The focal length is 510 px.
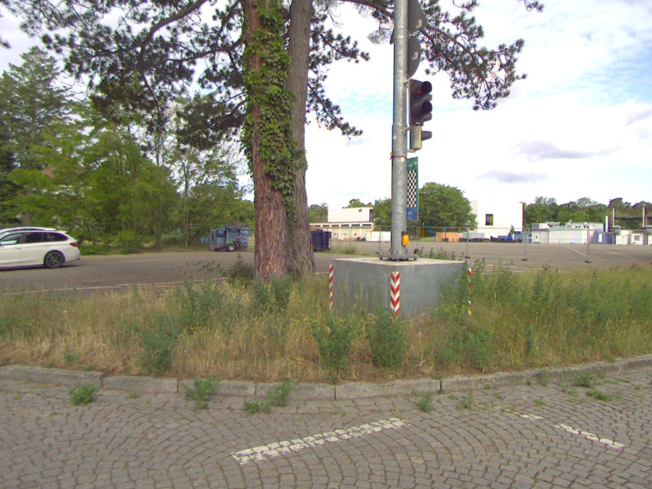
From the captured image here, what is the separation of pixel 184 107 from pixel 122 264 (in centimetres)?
724

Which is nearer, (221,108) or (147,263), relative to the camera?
(221,108)

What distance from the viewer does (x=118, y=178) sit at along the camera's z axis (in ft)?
97.9

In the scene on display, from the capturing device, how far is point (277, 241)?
9601mm

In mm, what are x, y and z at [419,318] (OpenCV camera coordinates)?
(1170, 880, 6518)

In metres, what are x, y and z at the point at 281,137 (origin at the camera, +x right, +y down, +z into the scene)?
(-0.84, -1.93, 9.54)

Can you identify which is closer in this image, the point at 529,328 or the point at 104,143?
the point at 529,328

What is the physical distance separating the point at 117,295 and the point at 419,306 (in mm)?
5737

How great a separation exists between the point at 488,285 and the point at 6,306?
8.21 m

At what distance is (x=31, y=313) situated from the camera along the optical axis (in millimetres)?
6970

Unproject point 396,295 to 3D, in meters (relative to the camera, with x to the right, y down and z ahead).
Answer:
(0.89, 0.61, 6.58)

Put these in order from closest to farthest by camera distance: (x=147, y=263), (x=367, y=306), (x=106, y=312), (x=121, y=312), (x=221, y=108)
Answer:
(x=367, y=306)
(x=121, y=312)
(x=106, y=312)
(x=221, y=108)
(x=147, y=263)

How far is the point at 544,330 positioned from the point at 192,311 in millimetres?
4514

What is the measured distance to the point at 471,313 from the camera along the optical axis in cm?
664

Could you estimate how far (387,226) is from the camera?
7.27m

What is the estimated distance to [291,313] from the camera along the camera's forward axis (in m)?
7.28

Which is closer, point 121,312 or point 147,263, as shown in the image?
point 121,312

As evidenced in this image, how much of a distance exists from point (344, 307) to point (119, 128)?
75.3ft

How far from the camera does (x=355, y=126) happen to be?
16803mm

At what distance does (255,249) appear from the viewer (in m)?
9.60

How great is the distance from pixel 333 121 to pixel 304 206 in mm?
6194

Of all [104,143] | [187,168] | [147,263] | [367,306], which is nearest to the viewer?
[367,306]

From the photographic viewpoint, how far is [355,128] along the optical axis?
1685 cm
